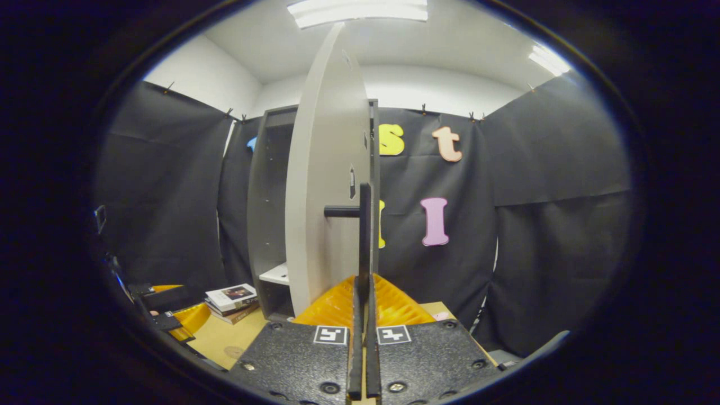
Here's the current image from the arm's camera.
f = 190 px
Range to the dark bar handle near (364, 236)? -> about 11.2 cm
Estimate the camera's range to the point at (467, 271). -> about 87.2 cm
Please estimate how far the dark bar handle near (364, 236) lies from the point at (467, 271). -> about 107.3 cm
